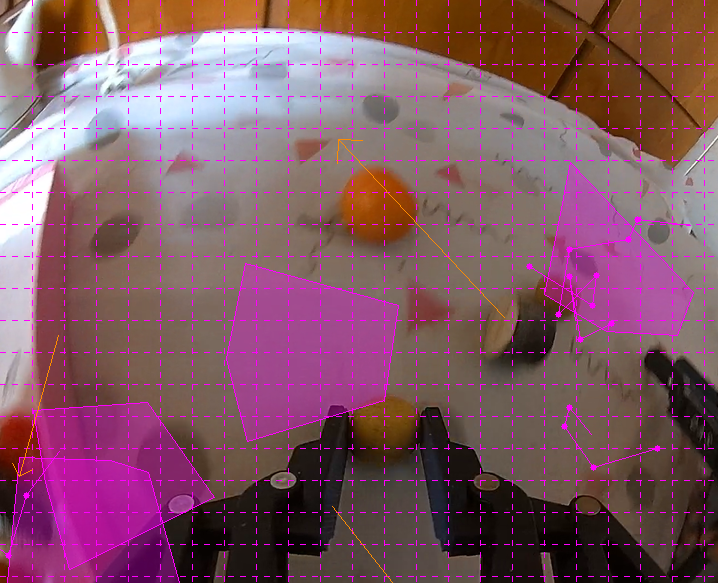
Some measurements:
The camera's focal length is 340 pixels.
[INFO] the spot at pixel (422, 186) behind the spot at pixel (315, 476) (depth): 5.5 in.
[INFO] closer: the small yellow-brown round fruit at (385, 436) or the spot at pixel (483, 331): The small yellow-brown round fruit at (385, 436).
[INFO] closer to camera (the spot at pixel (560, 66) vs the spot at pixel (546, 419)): The spot at pixel (546, 419).
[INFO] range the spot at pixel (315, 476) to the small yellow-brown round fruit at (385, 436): 1.2 in.
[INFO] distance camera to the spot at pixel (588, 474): 4.9 in.
